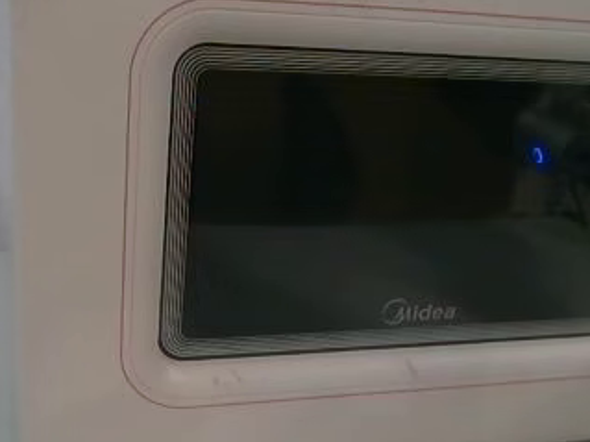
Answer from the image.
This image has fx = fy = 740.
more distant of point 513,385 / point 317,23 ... Point 513,385
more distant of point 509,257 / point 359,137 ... Point 509,257
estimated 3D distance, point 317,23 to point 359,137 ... 51 mm
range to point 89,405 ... 282 mm
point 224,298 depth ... 292 mm
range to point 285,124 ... 271 mm
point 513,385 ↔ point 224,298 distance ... 149 mm
